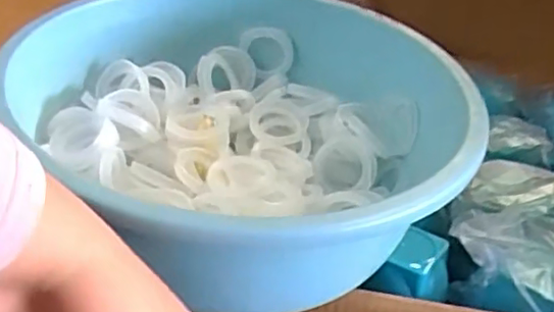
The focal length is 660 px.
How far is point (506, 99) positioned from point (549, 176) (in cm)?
16.7

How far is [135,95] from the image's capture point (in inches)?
21.81

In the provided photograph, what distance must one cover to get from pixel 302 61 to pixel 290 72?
1.9cm

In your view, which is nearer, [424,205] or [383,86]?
[424,205]

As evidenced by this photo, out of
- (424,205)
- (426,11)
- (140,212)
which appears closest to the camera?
(140,212)

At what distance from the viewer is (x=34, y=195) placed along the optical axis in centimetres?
26.0

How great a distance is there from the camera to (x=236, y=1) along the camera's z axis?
64.2 centimetres

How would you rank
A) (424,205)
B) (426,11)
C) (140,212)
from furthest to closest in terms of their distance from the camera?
(426,11) > (424,205) > (140,212)

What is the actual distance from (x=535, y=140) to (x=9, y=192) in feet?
2.056

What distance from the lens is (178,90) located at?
0.591m

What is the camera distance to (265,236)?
0.363 meters

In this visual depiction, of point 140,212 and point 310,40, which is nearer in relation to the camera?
point 140,212

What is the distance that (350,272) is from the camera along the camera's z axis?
1.585 ft

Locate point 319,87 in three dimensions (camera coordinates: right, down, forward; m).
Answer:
(0.040, -0.066, 0.661)

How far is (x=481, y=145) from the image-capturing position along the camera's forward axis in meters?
0.474

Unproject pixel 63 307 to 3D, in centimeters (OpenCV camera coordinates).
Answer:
(-9.1, 6.4, 26.8)

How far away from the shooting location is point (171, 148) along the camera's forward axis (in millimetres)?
537

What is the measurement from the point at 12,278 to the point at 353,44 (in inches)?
16.74

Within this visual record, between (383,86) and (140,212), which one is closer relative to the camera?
(140,212)

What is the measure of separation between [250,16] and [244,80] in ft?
0.203

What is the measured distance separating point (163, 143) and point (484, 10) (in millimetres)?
573

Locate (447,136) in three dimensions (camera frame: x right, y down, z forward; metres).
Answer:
(0.145, -0.016, 0.587)

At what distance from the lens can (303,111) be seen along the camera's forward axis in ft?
2.096
